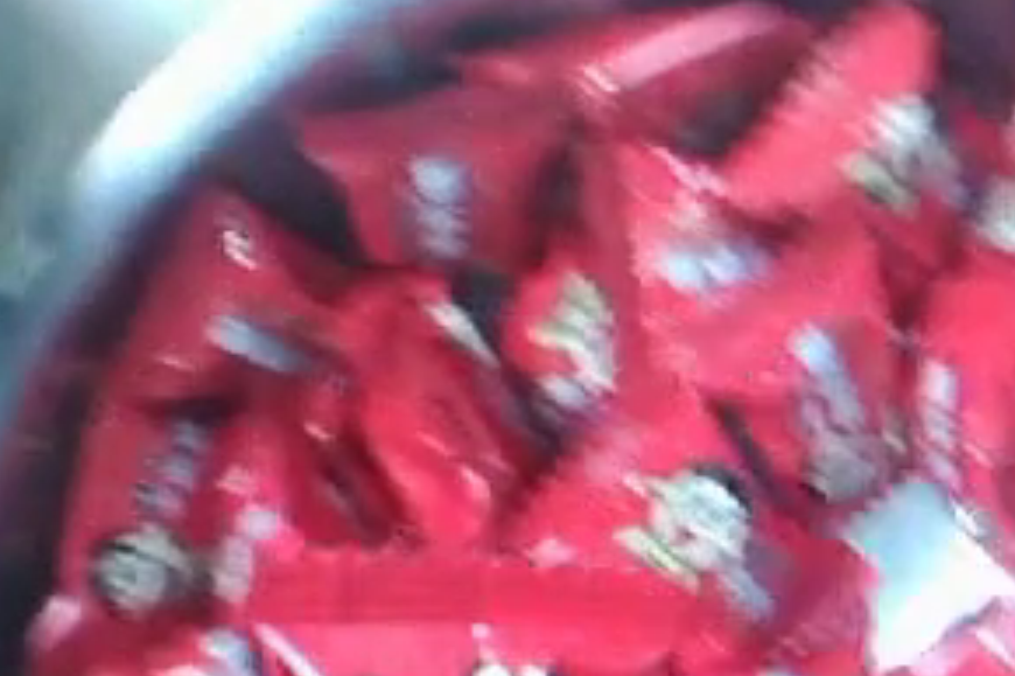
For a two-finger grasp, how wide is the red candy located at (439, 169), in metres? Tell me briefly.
The red candy located at (439, 169) has a width of 0.026 m.
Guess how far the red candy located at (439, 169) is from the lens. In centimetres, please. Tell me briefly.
The estimated depth of the red candy located at (439, 169) from the camera is 20.5 cm.
